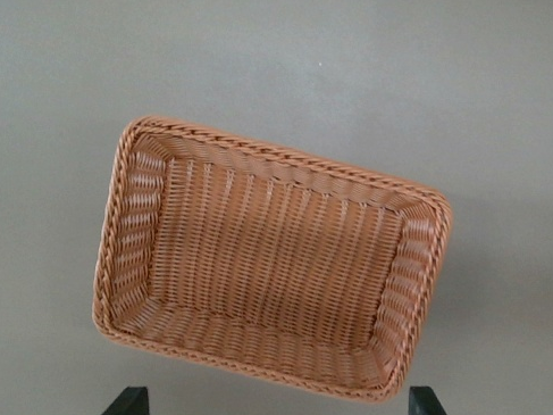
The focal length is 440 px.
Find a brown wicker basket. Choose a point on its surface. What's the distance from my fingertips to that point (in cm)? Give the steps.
Where the fingertips would meet: at (280, 396), depth ≈ 16.4 cm
Brown wicker basket: at (277, 264), depth ≈ 51.2 cm
Ahead = object depth - fingertip depth = 51.2 - 16.4 = 34.8 cm
Right of the fingertips ≈ -2.5 cm
Down from the fingertips ≈ -2.3 cm
Distance = √(ahead² + right² + down²) = √(34.8² + (-2.5)² + (-2.3)²) = 35.0 cm
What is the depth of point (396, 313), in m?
0.491
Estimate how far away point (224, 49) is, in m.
0.476
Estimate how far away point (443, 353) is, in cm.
53.6
